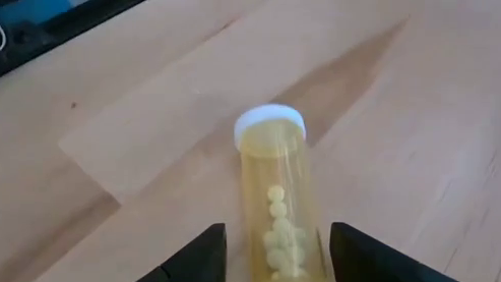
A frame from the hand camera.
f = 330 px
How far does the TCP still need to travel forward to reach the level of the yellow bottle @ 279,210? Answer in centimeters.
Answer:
0.9 centimeters
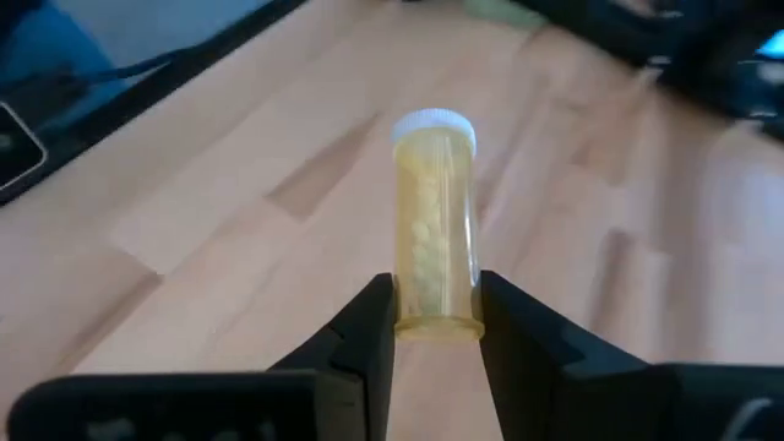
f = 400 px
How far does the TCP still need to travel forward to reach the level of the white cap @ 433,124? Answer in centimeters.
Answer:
2.4 centimeters
